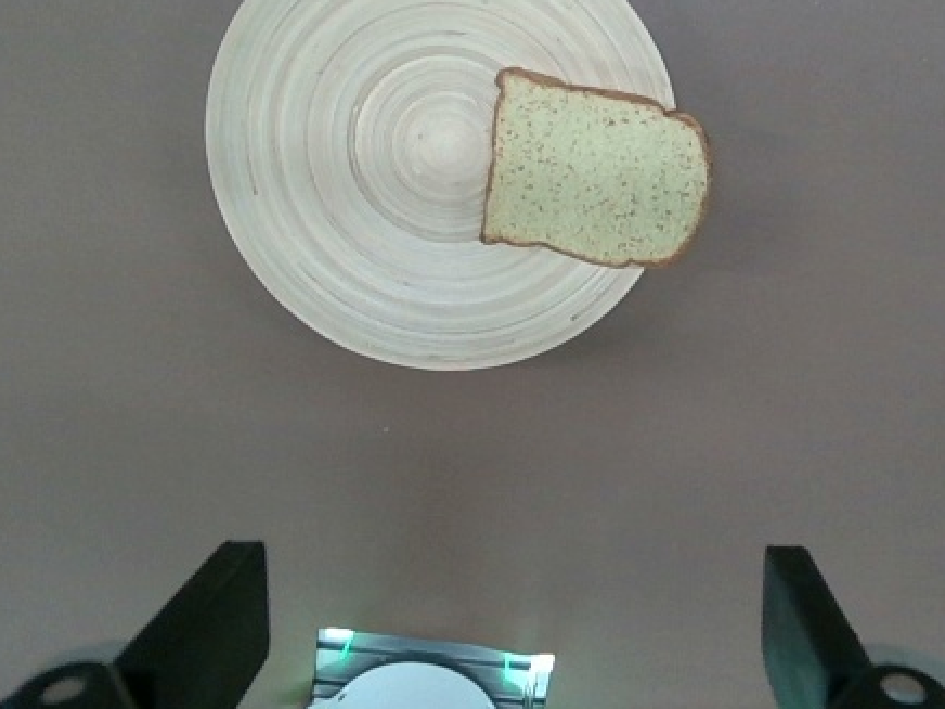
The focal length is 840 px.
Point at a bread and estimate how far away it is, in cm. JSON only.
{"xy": [601, 170], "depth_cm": 52.8}
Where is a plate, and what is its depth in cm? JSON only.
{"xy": [360, 59], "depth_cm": 53.7}
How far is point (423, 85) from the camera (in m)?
0.55
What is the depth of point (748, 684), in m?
0.72
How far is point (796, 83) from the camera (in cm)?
56.4
